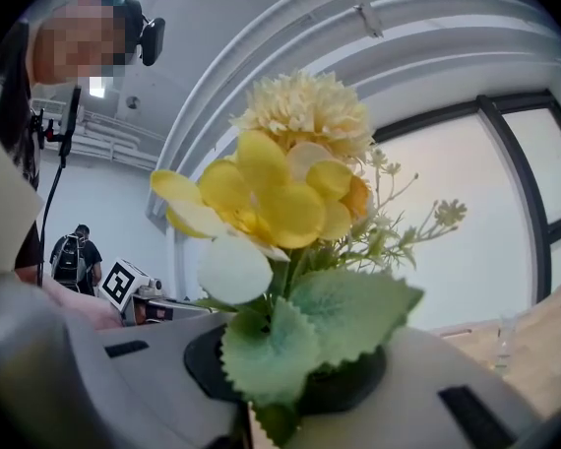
Q: Distance of the point at [382, 119] from the lens?
(1) 0.68m
(2) 0.39m
A: 1
Q: Which is at a greater distance from the camera, the point at [182, 288] or the point at [396, 122]?
(1) the point at [396, 122]
(2) the point at [182, 288]
A: 2
Q: Could you estimate how far the point at [221, 122] is from the camera?
(1) 0.41m
(2) 0.85m
(3) 1.77m
A: 2
Q: Estimate the distance from the camera to the point at [231, 187].
(1) 0.08m
(2) 0.12m
A: 1
Q: The point at [181, 118] vs the point at [159, 249]: is the first one nearer the camera?
(1) Yes
(2) No
A: 1
